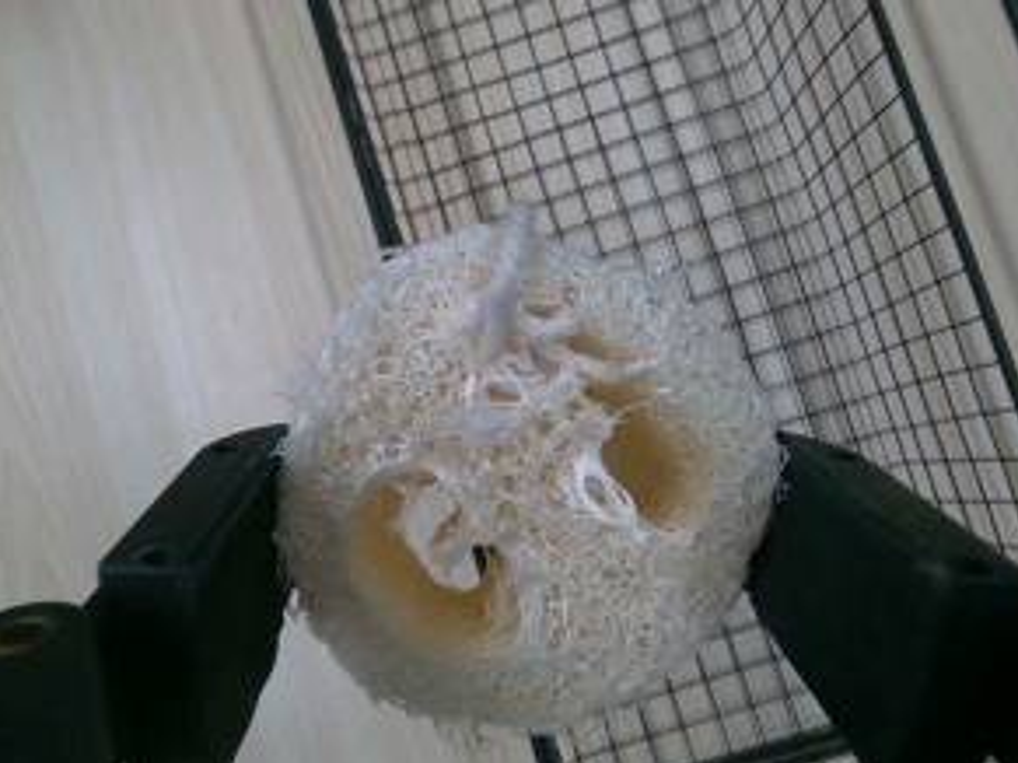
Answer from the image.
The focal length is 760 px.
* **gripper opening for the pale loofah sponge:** 0.050 metres
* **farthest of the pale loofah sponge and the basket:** the basket
